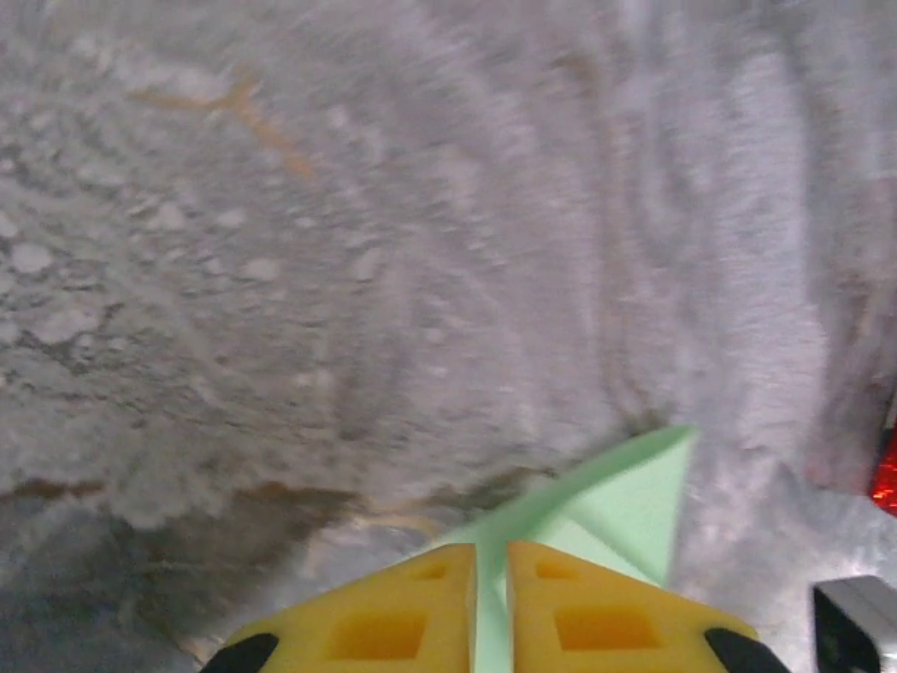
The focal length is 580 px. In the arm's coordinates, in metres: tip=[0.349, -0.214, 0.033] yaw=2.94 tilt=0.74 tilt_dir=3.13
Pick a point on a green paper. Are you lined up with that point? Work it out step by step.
Green paper: pixel (620, 502)
Going straight down, the gripper lands at: (415, 519)
Offset right in the image ≈ 0.055 m
Offset up in the image ≈ -0.016 m (measured in the arm's xy plane; from this camera angle, the point appears above the landing spot)
Image right, in the arm's axes = (cos(yaw), sin(yaw)) = (cos(2.94), sin(2.94)) = (-0.980, 0.200)
Image up, in the arm's axes = (-sin(yaw), cos(yaw)) = (-0.200, -0.980)
Move = offset right × image right + offset up × image up = 0.055 × (-0.980, 0.200) + (-0.016) × (-0.200, -0.980) = (-0.051, 0.027) m
Target = tip + move = (0.349, -0.214) + (-0.051, 0.027) = (0.298, -0.187) m
Distance to move = √((-0.051)² + 0.027²) = 0.058 m
Lined up (within 0.02 m)? 0.058 ≥ 0.02, so no
